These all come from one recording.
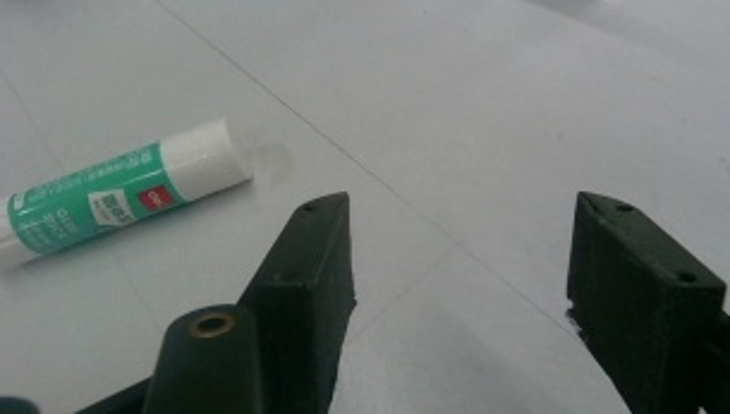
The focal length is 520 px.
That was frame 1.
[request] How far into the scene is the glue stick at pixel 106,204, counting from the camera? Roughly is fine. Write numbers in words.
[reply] Eight inches.
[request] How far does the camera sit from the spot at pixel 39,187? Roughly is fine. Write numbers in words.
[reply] Eight inches.
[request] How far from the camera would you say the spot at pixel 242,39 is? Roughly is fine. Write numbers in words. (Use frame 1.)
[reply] Eleven inches.
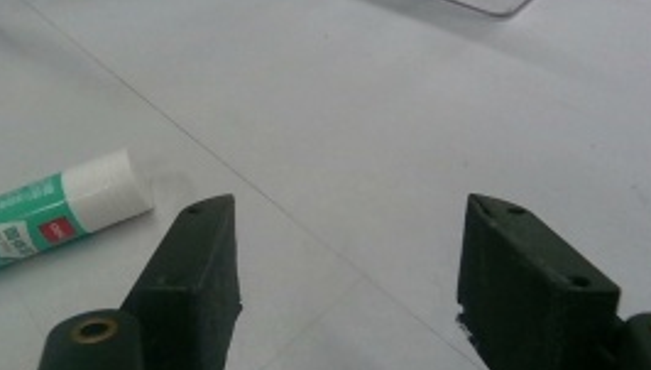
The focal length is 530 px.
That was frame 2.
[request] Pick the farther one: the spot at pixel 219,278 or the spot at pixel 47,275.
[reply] The spot at pixel 47,275.
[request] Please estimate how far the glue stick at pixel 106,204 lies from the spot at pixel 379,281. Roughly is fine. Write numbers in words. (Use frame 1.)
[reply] Four inches.
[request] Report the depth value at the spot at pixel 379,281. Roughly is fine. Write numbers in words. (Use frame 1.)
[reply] Seven inches.
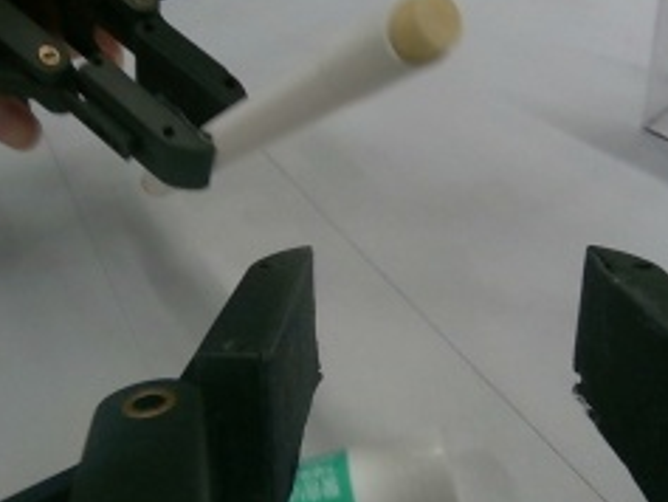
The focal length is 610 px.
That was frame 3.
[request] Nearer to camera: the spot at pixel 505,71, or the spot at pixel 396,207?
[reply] The spot at pixel 396,207.
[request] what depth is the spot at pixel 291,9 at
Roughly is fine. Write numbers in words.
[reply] Eighteen inches.
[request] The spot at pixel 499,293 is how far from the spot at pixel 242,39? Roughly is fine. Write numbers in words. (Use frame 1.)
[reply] Eight inches.
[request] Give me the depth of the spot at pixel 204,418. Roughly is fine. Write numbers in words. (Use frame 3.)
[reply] Three inches.
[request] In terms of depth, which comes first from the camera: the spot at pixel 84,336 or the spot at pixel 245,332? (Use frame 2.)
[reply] The spot at pixel 84,336.
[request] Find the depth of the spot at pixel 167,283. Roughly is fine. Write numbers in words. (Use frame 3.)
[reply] Ten inches.
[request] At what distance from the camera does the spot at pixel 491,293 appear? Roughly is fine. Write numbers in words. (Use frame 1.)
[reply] Six inches.
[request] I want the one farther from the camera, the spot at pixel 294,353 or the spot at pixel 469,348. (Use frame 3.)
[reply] The spot at pixel 469,348.
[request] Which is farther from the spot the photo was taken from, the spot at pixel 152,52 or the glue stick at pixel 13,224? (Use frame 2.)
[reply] The spot at pixel 152,52.
